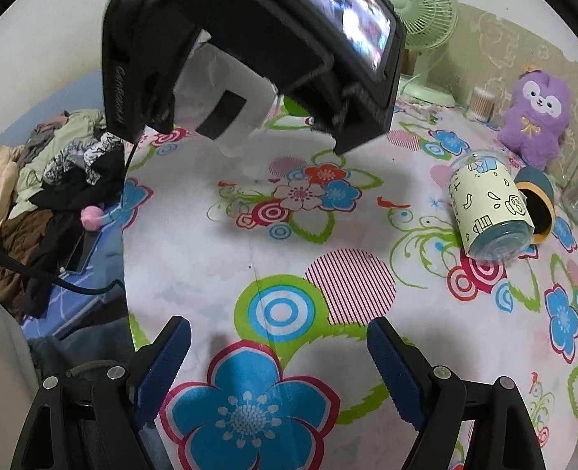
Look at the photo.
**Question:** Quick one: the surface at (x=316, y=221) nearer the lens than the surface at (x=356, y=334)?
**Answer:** No

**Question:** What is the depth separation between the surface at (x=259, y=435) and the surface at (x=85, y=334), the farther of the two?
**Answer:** 17.7 cm

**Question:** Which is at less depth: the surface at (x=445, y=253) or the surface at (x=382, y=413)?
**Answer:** The surface at (x=382, y=413)

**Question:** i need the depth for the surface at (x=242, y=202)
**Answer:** 21.0 cm

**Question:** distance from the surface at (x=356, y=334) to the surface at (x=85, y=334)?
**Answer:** 39.2 cm

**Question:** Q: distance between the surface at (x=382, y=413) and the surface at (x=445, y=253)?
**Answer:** 13.0 cm

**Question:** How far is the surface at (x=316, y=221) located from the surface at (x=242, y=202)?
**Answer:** 6.4 cm

